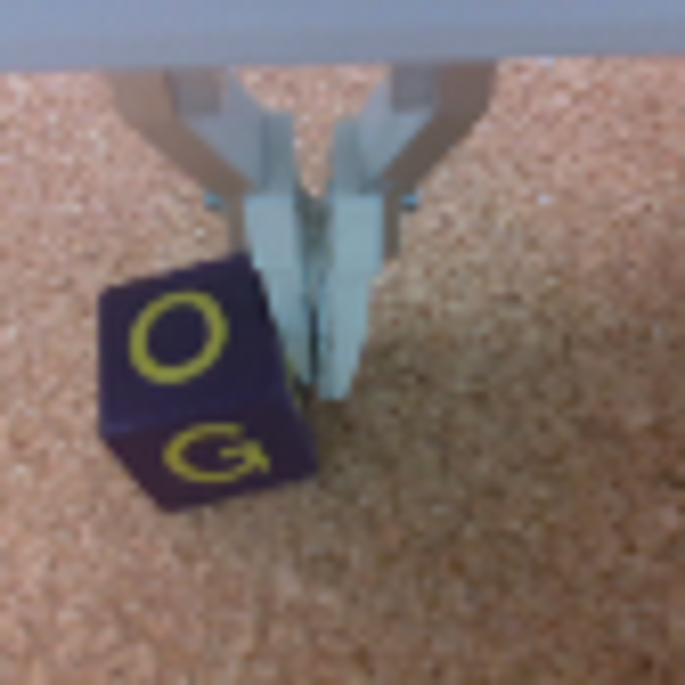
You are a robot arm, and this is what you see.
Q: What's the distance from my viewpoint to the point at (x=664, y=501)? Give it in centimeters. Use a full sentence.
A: The point at (x=664, y=501) appears at a camera distance of 16.1 cm.
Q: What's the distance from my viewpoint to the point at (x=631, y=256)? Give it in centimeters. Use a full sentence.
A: The point at (x=631, y=256) appears at a camera distance of 19.3 cm.
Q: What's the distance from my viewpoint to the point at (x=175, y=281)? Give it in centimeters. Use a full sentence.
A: The point at (x=175, y=281) appears at a camera distance of 24.2 cm.
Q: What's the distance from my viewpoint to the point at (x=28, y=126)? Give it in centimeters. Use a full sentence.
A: The point at (x=28, y=126) appears at a camera distance of 26.0 cm.
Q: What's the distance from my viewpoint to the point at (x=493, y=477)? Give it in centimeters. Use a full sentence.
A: The point at (x=493, y=477) appears at a camera distance of 16.9 cm.
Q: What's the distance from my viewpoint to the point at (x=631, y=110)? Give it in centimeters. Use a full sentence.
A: The point at (x=631, y=110) appears at a camera distance of 21.9 cm.
